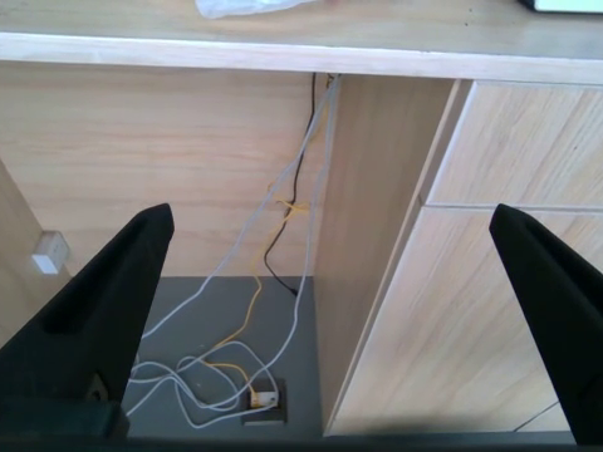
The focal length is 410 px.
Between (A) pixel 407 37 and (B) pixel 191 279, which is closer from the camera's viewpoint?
(A) pixel 407 37

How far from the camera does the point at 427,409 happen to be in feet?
2.63

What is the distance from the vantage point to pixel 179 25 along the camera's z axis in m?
0.28

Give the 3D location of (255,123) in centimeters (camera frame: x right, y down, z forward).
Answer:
(-9.7, -21.1, 86.3)

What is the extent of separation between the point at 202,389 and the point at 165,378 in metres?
0.10

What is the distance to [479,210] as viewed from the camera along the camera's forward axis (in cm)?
41.0

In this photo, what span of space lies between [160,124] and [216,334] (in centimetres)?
57.9

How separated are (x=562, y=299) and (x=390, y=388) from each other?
0.68 meters

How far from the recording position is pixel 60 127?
2.828 ft

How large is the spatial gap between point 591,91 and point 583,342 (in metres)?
0.30

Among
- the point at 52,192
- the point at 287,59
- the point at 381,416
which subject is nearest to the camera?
the point at 287,59

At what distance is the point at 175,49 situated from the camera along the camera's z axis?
27.5cm

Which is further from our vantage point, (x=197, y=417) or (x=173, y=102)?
(x=197, y=417)

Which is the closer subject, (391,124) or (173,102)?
(391,124)

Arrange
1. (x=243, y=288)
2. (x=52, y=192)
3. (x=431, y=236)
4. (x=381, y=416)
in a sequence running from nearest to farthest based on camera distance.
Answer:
(x=431, y=236)
(x=381, y=416)
(x=52, y=192)
(x=243, y=288)

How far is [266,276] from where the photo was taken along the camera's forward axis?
1245mm

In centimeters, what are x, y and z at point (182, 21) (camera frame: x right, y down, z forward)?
(-8.2, -14.0, 28.6)

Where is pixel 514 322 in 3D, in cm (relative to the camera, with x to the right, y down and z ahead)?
(29.8, 13.6, 57.2)

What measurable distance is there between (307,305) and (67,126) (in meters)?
0.74

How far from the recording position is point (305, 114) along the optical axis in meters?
0.85

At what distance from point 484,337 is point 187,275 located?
0.89 metres

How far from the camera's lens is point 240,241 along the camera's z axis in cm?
113.3

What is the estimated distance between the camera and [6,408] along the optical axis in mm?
64
